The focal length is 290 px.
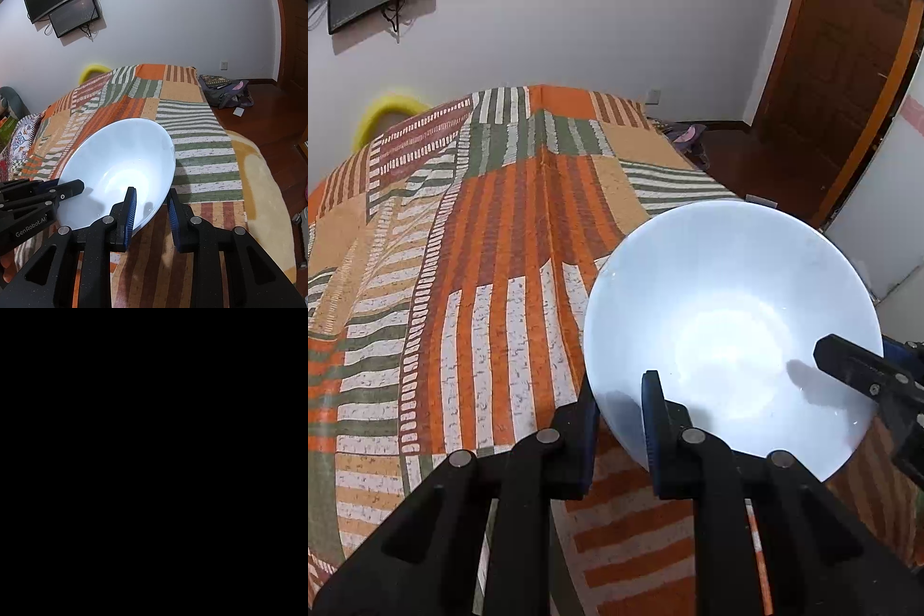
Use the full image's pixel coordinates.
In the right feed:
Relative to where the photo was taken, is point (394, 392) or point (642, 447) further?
point (394, 392)

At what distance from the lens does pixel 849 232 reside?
34.44 inches

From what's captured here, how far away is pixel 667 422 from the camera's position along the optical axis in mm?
83

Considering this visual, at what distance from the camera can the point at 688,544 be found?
0.109 meters

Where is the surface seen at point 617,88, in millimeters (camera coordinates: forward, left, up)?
(1131, -2, 1075)

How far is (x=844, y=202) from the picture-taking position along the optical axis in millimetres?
849

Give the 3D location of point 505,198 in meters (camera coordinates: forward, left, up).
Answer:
(0.247, 0.105, 0.102)

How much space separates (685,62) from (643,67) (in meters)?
0.270

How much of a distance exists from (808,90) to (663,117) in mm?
948

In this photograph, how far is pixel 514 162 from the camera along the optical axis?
286 mm

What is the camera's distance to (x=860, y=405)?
9.4 centimetres

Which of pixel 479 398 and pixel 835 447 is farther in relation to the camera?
pixel 479 398

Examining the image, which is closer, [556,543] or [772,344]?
[556,543]

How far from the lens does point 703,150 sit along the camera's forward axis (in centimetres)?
123.0

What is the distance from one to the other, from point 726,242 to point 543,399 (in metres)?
0.127

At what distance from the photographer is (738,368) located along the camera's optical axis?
0.146 meters

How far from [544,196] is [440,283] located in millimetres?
119
